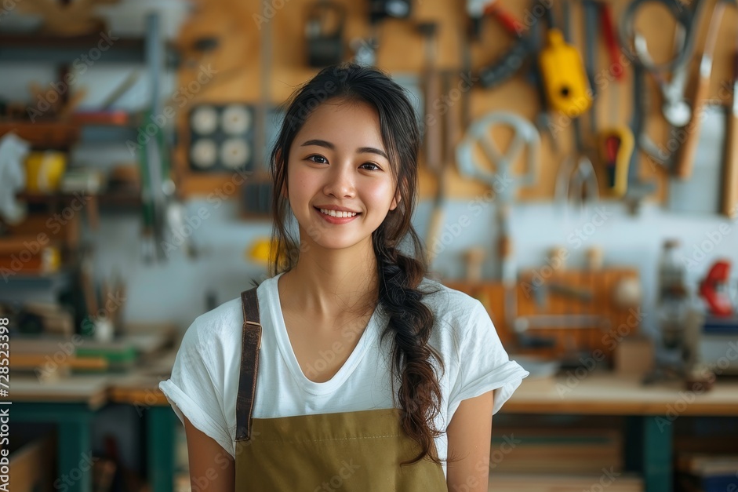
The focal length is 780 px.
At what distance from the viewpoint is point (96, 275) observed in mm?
3207

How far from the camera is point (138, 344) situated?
2897mm

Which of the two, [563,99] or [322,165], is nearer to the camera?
[322,165]

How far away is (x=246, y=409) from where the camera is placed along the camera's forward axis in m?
1.35

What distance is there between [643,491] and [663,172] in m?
1.24

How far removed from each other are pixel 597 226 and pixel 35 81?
2.32m

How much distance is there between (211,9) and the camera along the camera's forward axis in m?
3.12

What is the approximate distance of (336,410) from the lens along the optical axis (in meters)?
1.36

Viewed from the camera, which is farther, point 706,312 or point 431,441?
point 706,312

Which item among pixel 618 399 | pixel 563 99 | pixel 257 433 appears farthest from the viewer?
pixel 563 99

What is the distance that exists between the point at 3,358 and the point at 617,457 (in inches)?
86.2

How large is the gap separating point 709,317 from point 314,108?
6.42 ft

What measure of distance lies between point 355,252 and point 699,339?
1786 millimetres

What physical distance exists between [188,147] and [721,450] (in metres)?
2.37

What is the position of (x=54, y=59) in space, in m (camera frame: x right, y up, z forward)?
(-1.26, 0.75, 3.13)

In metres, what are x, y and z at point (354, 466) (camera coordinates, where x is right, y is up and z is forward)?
(-0.02, -0.37, 1.32)

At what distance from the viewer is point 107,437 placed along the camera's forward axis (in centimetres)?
317

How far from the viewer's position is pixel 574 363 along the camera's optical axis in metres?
2.89

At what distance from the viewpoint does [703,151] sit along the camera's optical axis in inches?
119

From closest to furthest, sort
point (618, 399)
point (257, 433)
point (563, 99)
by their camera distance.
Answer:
point (257, 433) → point (618, 399) → point (563, 99)

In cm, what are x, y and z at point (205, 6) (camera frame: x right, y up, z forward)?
(-65, 96, 311)

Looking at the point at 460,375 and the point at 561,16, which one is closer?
the point at 460,375

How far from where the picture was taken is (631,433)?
2.76 m
